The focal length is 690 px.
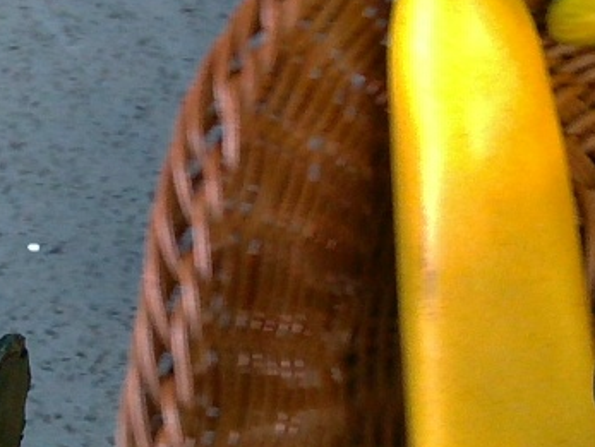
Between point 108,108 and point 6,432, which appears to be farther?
point 108,108

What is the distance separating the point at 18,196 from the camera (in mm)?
221

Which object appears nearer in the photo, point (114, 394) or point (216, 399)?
point (216, 399)

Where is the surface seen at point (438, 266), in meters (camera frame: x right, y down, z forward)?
(0.029, 0.009, 0.144)

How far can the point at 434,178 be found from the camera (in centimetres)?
14.6

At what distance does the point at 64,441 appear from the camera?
0.20m

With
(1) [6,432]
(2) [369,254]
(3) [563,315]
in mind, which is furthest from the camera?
(2) [369,254]

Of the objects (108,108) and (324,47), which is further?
(108,108)

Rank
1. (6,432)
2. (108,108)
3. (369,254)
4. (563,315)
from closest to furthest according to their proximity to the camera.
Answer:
(6,432), (563,315), (369,254), (108,108)

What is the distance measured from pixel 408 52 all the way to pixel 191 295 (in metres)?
0.07

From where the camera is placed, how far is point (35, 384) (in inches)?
8.05

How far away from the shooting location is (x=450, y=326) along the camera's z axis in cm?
14.2

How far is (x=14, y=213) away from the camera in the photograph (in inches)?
8.64

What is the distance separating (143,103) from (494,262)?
132mm

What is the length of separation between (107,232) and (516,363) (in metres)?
0.13

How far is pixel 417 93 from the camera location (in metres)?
0.15

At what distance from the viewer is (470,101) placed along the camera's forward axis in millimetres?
146

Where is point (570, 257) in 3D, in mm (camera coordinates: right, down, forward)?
(57, 7, 146)

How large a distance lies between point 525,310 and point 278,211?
0.06 meters

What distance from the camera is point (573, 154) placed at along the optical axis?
186mm

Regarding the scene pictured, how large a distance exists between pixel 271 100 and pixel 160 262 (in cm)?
4.4

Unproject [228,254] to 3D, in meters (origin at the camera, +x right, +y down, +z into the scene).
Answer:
(-0.015, 0.007, 0.146)
